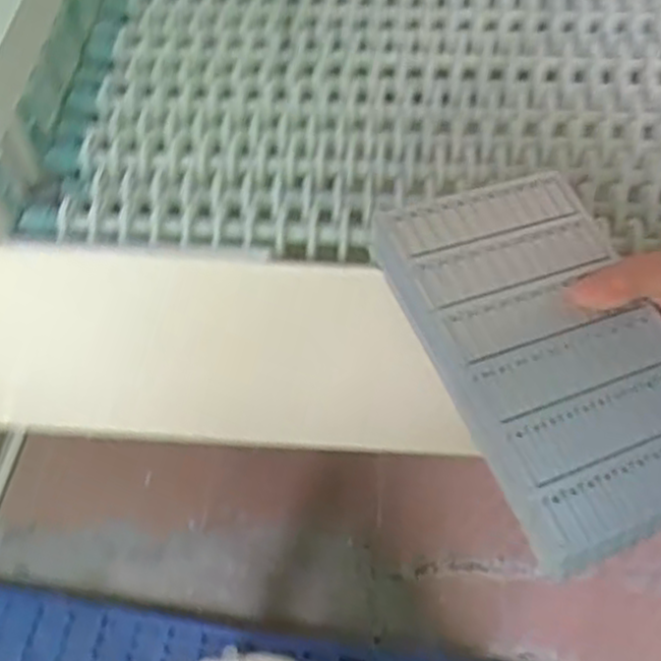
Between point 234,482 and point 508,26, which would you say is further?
point 234,482

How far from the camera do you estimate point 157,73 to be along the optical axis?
2.365 feet

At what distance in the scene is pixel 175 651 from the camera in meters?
1.295

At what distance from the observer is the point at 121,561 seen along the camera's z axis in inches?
56.96

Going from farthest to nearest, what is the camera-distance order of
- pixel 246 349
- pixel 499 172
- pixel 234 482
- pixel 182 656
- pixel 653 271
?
pixel 234 482
pixel 182 656
pixel 246 349
pixel 499 172
pixel 653 271

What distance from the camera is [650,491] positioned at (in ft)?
1.232

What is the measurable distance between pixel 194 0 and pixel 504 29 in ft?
1.022

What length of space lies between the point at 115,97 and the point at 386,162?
25.7cm

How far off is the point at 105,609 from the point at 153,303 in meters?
0.847

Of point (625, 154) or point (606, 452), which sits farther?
point (625, 154)

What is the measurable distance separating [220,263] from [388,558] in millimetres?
919

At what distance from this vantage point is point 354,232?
2.017 feet

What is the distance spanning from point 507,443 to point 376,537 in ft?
3.503

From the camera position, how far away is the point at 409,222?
1.398ft

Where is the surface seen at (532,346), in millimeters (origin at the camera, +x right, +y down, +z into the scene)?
(101, 8, 406)

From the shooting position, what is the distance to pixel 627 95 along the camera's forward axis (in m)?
0.681

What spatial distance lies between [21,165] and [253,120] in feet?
0.637

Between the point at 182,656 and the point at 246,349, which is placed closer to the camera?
the point at 246,349

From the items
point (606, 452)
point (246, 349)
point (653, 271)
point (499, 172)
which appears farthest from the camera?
point (246, 349)

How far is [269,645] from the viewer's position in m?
1.301

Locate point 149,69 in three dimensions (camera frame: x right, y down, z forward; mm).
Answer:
(-167, -241, 724)

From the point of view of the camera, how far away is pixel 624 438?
0.388 metres

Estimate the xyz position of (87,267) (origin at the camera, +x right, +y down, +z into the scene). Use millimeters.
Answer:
(-189, -49, 619)
